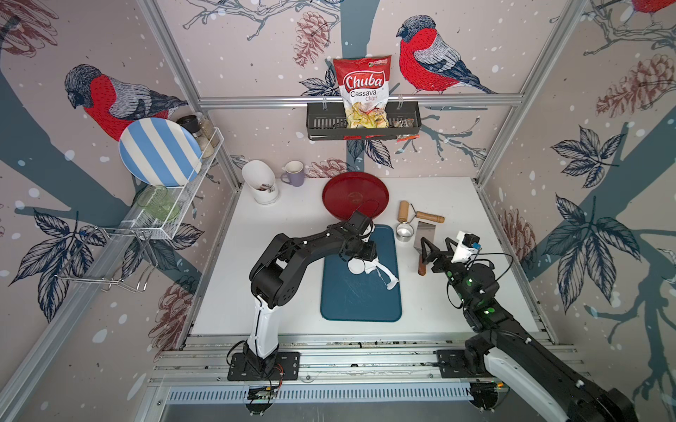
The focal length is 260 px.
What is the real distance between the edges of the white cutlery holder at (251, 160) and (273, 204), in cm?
21.0
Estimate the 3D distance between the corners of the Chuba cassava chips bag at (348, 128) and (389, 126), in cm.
14.3
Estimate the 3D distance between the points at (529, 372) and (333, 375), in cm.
48.7
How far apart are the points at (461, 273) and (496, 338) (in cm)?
16.2
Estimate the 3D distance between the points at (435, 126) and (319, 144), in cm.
50.3
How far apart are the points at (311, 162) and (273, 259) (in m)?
0.74
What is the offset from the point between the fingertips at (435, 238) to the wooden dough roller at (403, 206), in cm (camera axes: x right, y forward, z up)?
-2.7, 31.9, 9.7
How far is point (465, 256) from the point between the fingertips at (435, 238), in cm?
12.0
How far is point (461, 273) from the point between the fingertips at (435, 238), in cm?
14.0
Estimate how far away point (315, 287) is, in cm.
89.8
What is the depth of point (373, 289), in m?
0.89
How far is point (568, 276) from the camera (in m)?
0.79
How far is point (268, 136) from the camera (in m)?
1.10
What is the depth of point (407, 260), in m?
0.96
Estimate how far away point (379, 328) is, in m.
0.82
